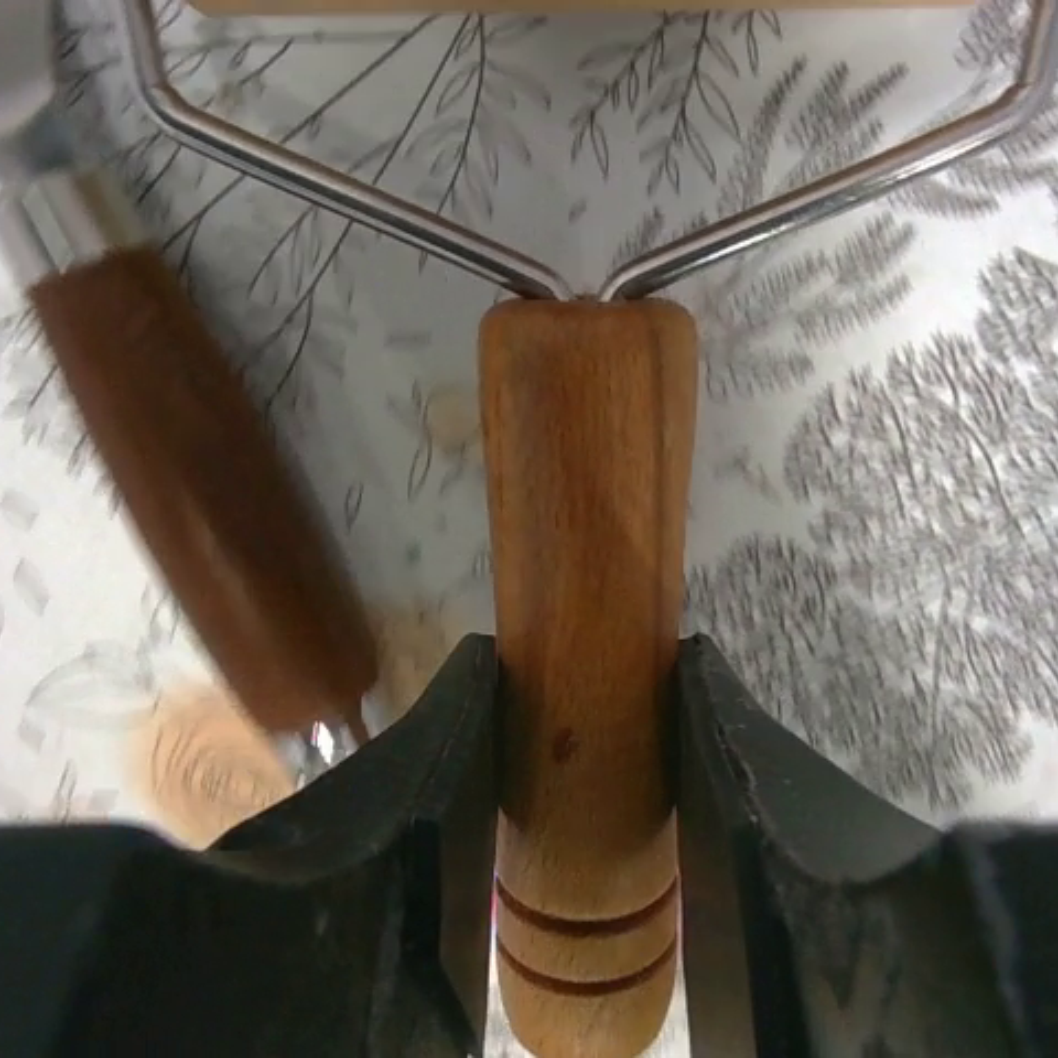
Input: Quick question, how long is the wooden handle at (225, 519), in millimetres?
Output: About 78 millimetres, I think.
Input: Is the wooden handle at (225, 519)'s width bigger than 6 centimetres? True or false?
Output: False.
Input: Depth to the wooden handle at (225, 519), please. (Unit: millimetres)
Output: The camera is 141 millimetres from the wooden handle at (225, 519).
